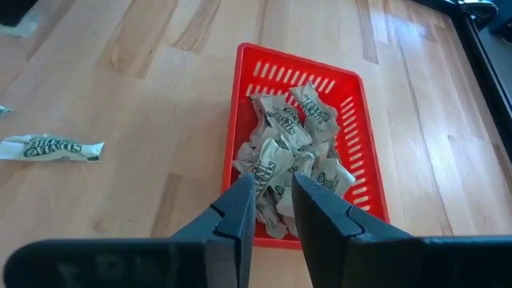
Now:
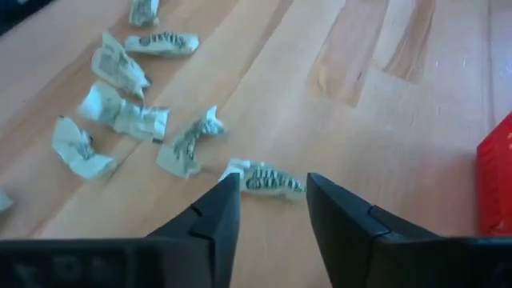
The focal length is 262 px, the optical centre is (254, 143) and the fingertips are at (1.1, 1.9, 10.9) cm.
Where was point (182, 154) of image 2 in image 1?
out of view
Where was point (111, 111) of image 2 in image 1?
out of view
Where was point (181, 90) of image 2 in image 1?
out of view
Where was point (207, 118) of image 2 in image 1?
out of view
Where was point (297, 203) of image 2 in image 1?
[83, 164]
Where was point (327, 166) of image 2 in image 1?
[114, 130]
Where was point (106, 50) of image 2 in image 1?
out of view
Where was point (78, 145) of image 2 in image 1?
out of view
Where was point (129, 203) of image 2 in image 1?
out of view
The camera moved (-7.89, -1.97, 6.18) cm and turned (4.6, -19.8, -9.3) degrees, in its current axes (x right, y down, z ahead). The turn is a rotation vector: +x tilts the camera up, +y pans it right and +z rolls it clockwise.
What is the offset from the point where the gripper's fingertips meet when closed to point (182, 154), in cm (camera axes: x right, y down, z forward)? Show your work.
In image 1: out of view, so can't triangulate
Depth ≈ 15.6 cm
Right of the camera = (x − centre x) × depth / focal length = (182 − 254) × 15.6 / 262 = -4.3 cm
Down from the camera = (y − centre y) × depth / focal length = (154 − 143) × 15.6 / 262 = 0.7 cm
Offset = (right, down, depth) − fingertips = (-4.3, 0.7, 15.6) − (1.1, 1.9, 10.9) = (-5.4, -1.2, 4.7) cm
Between the fingers? no
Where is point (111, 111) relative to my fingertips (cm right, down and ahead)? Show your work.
In image 1: out of view, so can't triangulate
Depth ≈ 16.3 cm
Right of the camera = (x − centre x) × depth / focal length = (111 − 254) × 16.3 / 262 = -8.9 cm
Down from the camera = (y − centre y) × depth / focal length = (111 − 143) × 16.3 / 262 = -2.0 cm
Offset = (right, down, depth) − fingertips = (-8.9, -2.0, 16.3) − (1.1, 1.9, 10.9) = (-10.0, -3.9, 5.4) cm
Between the fingers? no
